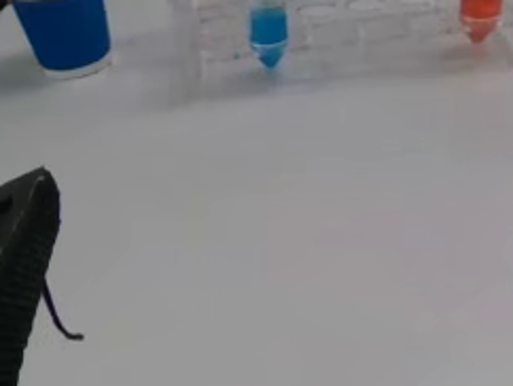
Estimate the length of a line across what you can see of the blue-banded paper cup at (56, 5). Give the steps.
True size ≈ 6.3 cm
Opposite edges: (15, 11), (101, 0)
Size in the image = √((101 - 15)² + (11 - 0)²) = 87 px
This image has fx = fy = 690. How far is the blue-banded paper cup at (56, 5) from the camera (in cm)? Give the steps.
Distance = focal length · true size / size in the image = 690 · 6.3 / 87 = 50.0 cm
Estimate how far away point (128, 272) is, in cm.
36.2
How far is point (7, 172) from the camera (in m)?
0.445
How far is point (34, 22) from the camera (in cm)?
50.4
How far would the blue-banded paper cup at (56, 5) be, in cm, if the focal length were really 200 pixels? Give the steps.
Distance = focal length · true size / size in the image = 200 · 6.3 / 87 = 14.5 cm
